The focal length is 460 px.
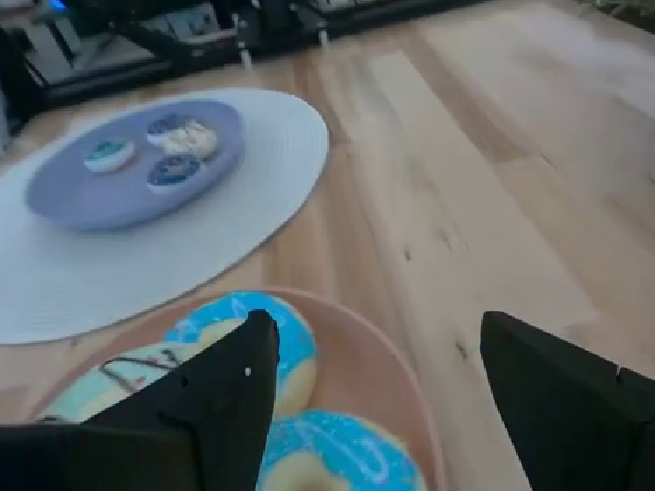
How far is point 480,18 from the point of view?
56.6 centimetres

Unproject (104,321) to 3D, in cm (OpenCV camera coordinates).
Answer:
(-14.1, 4.8, 28.9)

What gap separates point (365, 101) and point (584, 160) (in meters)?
0.214

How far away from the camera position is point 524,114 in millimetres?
377

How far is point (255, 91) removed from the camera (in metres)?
0.520

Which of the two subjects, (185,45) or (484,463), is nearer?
(484,463)

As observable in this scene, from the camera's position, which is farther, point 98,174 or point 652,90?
point 98,174

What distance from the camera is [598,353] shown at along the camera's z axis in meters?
0.207

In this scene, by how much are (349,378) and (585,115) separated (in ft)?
0.964

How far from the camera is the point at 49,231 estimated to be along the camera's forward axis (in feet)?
1.255

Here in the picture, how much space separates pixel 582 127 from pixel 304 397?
29.6 centimetres

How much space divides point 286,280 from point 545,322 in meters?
0.149

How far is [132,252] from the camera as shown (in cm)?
33.7

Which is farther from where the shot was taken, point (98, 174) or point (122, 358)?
point (98, 174)

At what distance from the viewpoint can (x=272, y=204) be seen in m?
0.346

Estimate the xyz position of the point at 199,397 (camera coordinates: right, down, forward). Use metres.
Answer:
(-0.018, 0.022, 0.066)

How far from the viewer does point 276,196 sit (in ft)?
1.162

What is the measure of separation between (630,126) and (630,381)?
336mm

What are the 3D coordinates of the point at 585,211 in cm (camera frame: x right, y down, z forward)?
(15.9, -2.1, 27.6)

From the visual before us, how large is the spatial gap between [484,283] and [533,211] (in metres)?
0.070

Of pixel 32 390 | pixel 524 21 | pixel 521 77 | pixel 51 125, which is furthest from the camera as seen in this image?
pixel 51 125

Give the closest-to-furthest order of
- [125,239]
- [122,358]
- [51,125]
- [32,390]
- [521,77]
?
[122,358], [32,390], [125,239], [521,77], [51,125]

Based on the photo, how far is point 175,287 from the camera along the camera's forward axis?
299mm
